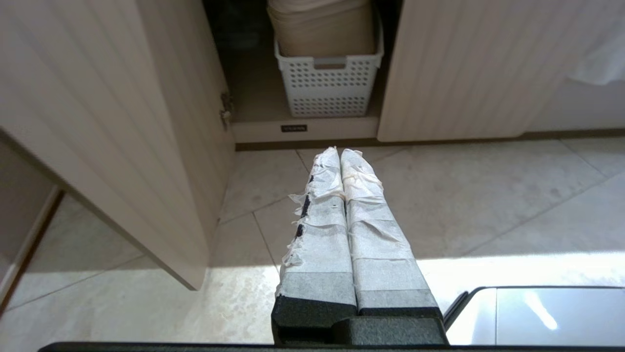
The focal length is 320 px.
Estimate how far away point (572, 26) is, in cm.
62.1
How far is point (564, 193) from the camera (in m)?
0.835
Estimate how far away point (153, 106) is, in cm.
49.6
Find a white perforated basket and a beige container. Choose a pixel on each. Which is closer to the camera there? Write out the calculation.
White perforated basket: at (328, 92), depth ≈ 84.3 cm
Beige container: at (326, 31), depth ≈ 72.7 cm
Comparison: 72.7 < 84.3
Closer to the camera: beige container
